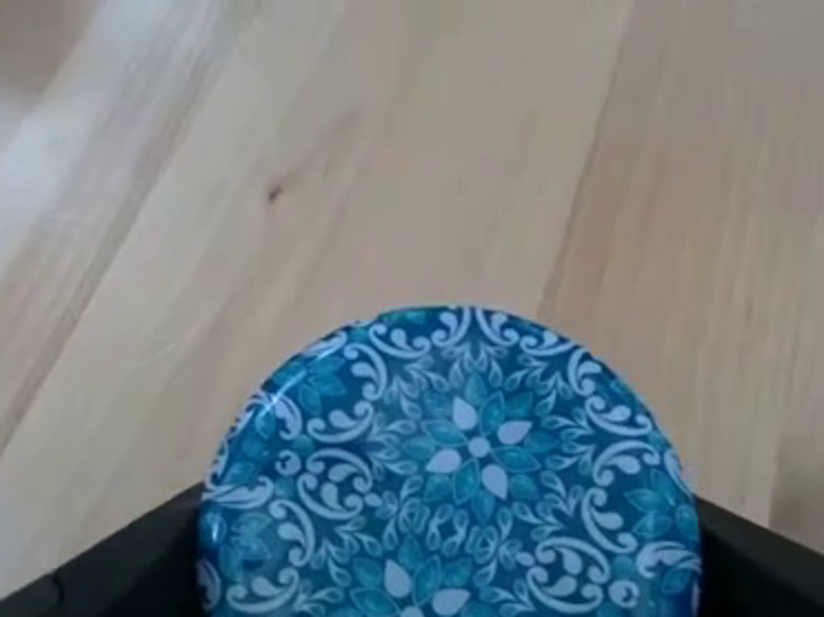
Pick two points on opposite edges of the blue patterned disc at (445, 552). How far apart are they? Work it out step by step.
Real size ≈ 5.9 cm
Edge pixels: (201, 552), (698, 552)
Apparent size = 698 − 201 = 497 px
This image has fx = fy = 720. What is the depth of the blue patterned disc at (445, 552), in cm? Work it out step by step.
Distance from the camera = focal length × real size / apparent size = 720 × 5.9 / 497 = 8.5 cm
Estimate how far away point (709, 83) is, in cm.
16.0
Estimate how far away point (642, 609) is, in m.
0.082
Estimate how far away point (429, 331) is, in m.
0.094
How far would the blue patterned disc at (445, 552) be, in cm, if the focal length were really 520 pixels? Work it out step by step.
Distance from the camera = focal length × real size / apparent size = 520 × 5.9 / 497 = 6.2 cm
